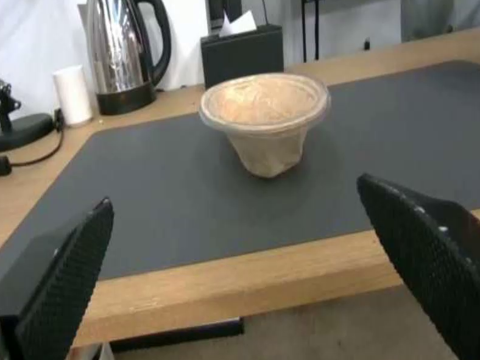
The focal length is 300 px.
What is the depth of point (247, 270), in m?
0.241
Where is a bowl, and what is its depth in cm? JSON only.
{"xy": [267, 112], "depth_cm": 43.8}
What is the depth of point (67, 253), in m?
0.086
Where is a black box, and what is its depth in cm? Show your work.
Position in the image: (236, 56)
Edge pixels: (203, 63), (282, 47)
Size in the image = sqrt((282 - 203)^2 + (63 - 47)^2) = 81 px
Actual size ≈ 19.6 cm
Depth = focal length * actual size / size in the image = 300 * 19.6 / 81 = 72.6 cm
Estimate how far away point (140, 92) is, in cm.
72.6
